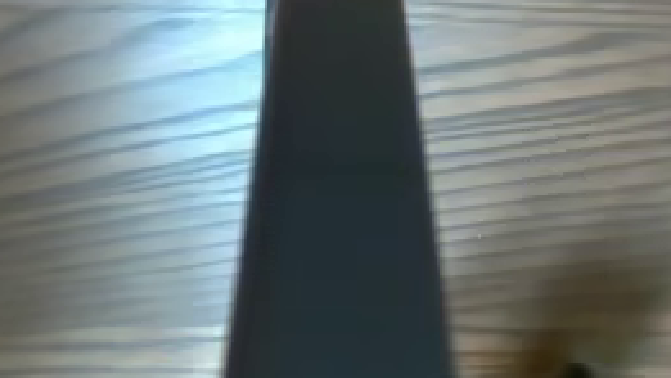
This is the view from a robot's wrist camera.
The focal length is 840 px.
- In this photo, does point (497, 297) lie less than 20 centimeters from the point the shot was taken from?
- No
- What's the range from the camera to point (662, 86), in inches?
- Along the camera's viewing axis, point (662, 86) is 14.7 inches out.
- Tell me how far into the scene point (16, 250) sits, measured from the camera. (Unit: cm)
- From the lens, point (16, 250) is about 30.6 centimeters away.
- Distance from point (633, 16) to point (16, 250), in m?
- A straight line from point (16, 250) to point (633, 16) would be 0.269 meters long.
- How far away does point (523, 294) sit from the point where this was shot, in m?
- The estimated depth of point (523, 294) from the camera is 0.367 meters.
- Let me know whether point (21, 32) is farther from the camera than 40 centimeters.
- No
